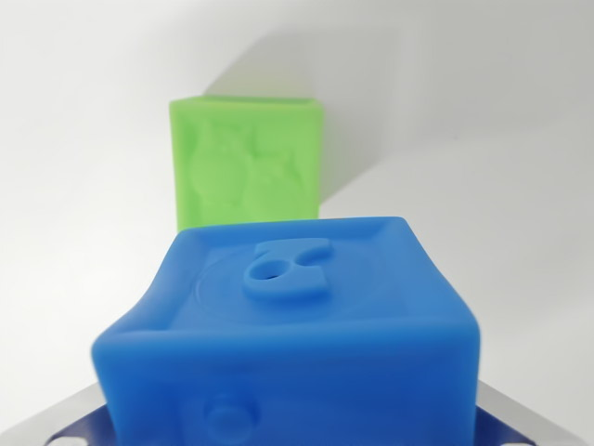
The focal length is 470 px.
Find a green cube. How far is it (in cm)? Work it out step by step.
Position in the image: (246, 152)
Edge pixels: (174, 164), (319, 154)
Apparent size = √((319 − 174)² + (164 − 154)²) = 145 px
True size ≈ 5.4 cm
Distance from the camera = focal length × true size ÷ apparent size = 470 × 5.4 ÷ 145 = 17.5 cm
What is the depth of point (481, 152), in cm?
22.2
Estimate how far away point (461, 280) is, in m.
0.241
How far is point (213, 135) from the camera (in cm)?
17.1
